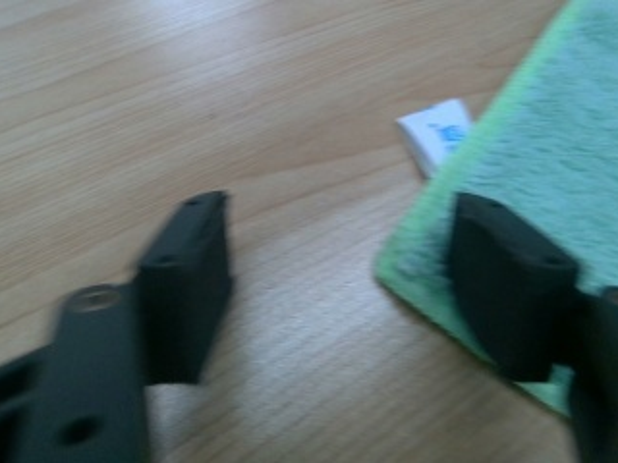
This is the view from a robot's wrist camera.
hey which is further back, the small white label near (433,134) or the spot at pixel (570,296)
small white label near (433,134)

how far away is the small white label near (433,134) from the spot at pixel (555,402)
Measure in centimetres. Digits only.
8

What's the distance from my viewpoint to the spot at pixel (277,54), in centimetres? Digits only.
15

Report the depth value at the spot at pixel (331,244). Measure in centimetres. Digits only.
11

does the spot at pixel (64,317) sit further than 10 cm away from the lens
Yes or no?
No

